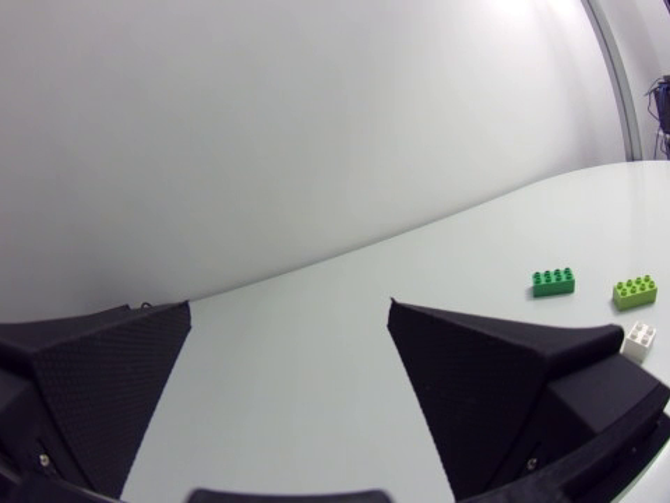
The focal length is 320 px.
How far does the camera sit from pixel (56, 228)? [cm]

66.0 cm

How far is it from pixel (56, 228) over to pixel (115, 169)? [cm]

28.8 cm

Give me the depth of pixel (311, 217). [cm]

77.7 cm

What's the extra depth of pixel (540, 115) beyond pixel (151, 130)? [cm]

16.2 cm

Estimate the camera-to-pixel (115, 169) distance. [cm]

65.5 cm

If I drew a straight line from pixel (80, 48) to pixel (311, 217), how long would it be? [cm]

83.2 cm

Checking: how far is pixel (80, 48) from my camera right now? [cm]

52.6 cm

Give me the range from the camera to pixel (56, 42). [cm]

49.5 cm

